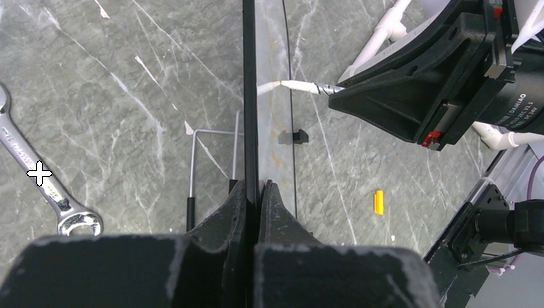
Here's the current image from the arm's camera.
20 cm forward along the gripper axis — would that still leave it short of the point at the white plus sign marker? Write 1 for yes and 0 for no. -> 0
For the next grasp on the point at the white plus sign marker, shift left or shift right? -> left
